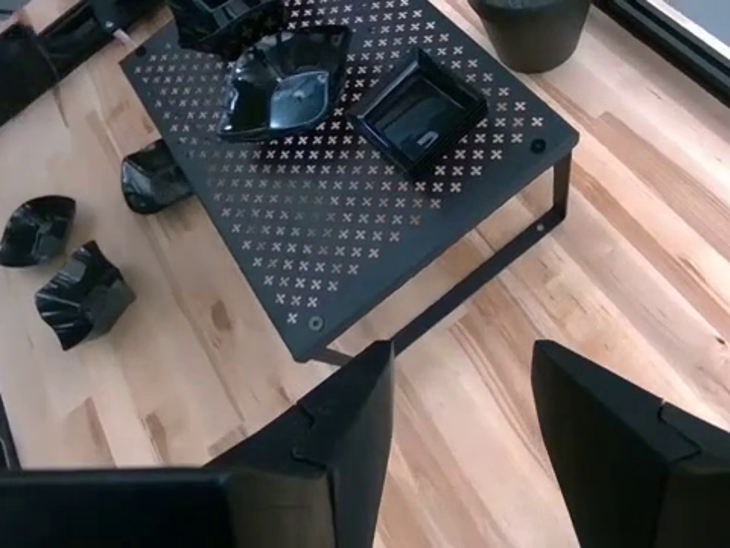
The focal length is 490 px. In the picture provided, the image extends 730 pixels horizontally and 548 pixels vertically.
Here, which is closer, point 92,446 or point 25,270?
point 92,446

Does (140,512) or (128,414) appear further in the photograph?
(128,414)

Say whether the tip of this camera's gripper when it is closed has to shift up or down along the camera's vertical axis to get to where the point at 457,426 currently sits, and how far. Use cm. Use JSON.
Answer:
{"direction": "down", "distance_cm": 10.3}

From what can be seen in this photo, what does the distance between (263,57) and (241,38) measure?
55 millimetres

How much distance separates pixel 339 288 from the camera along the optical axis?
303mm

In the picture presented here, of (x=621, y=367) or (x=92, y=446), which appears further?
(x=92, y=446)

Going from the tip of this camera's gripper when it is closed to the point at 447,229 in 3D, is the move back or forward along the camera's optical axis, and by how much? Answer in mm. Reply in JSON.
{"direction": "forward", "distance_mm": 183}

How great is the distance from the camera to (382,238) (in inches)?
11.95

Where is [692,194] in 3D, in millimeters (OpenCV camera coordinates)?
(265, -65, 369)

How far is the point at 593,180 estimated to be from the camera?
0.403 meters

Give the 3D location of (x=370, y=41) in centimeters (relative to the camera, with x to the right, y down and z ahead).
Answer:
(0.5, -16.7, 35.6)

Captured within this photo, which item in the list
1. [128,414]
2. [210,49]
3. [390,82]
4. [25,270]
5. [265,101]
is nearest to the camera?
[390,82]

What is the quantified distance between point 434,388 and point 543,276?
13.0 cm

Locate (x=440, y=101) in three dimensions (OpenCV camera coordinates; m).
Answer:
(0.046, -0.104, 0.295)

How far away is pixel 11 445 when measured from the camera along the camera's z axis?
1.756ft

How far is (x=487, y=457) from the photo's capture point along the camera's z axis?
371 millimetres

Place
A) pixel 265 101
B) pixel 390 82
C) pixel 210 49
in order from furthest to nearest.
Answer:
pixel 210 49 > pixel 265 101 > pixel 390 82

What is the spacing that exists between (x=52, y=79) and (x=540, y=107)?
0.678 m

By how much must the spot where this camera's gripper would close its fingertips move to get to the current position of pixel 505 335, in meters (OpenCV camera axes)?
(0.091, 0.032, 0.285)

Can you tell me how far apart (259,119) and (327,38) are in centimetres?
7.1

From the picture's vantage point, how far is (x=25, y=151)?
2.227 ft

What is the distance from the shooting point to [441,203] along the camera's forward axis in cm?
29.7

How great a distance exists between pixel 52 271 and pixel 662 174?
637mm

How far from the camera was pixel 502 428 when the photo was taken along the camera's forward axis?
37.2 centimetres

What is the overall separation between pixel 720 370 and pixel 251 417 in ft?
1.255

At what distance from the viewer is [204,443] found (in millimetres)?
462

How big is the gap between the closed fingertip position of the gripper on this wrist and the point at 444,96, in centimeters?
22.8
